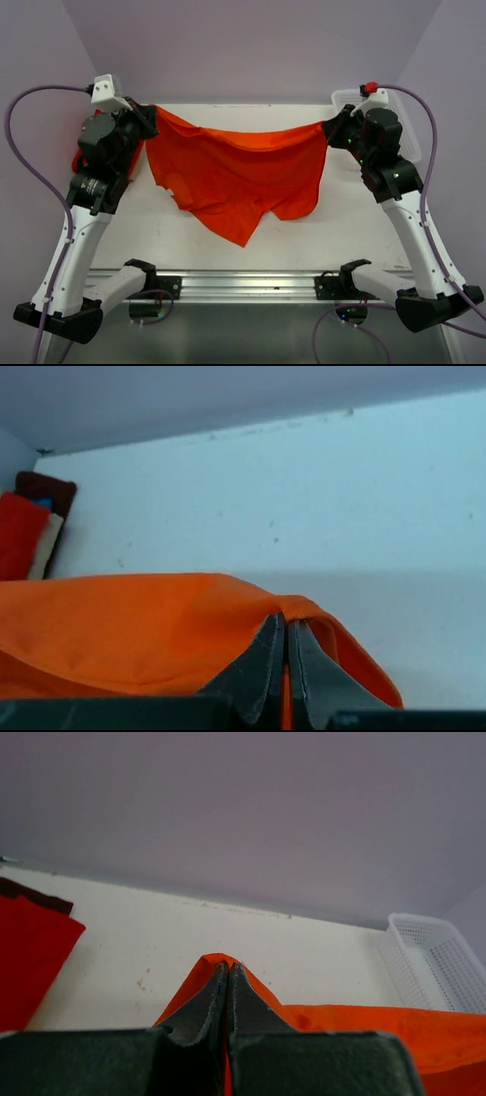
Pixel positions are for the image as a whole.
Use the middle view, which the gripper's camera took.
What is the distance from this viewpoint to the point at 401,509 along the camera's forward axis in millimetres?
523

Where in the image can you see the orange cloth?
(95,626)

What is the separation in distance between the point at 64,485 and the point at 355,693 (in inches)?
32.85

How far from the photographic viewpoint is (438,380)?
570mm

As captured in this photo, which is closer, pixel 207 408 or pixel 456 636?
pixel 456 636

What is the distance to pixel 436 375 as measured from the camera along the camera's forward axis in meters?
0.567

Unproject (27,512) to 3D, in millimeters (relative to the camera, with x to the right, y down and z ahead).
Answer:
(-330, -54, 707)

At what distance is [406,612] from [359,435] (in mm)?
265

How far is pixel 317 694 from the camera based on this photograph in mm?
77

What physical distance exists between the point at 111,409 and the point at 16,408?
0.627 ft

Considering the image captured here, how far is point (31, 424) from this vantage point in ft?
2.856

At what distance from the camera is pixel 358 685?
0.075m

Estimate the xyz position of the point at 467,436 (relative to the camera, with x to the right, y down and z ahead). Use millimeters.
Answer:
(283, -141, 524)

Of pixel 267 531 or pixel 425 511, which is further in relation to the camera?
pixel 267 531

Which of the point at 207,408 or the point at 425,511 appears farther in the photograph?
the point at 207,408

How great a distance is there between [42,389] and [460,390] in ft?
2.150

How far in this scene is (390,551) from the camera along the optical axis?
0.507 meters

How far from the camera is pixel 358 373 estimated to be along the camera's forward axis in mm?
595
